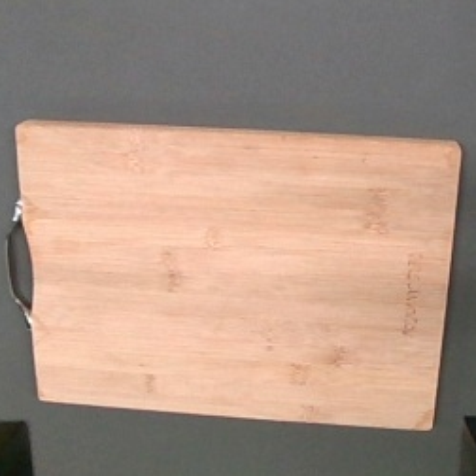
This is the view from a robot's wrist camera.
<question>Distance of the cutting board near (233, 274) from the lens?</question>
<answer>Roughly 22.2 inches from the viewpoint.</answer>
